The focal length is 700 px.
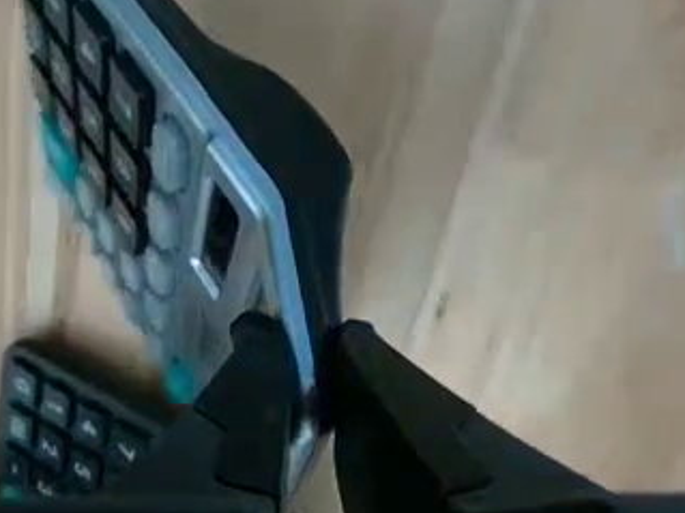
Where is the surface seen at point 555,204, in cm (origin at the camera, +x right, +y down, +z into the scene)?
(5.9, -1.5, 20.3)

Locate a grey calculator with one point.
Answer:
(157, 136)

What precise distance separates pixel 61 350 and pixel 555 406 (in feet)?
0.601

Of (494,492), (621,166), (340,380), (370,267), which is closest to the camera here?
(494,492)

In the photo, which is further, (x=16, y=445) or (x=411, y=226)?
(x=16, y=445)

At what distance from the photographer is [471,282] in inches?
8.57

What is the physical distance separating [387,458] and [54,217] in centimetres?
20.8

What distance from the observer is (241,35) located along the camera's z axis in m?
0.207

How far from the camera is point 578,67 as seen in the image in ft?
0.619

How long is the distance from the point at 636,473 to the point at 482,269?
0.081 meters

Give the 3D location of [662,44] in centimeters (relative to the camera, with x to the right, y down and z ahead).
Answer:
(7.9, -5.3, 18.2)

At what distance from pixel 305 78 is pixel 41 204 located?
0.113 metres

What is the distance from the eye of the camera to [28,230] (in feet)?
0.828

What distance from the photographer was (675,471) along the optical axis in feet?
0.735

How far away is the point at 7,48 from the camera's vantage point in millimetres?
228

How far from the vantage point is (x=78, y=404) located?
250 mm

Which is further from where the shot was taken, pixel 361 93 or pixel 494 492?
pixel 361 93

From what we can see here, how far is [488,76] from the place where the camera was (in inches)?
7.66
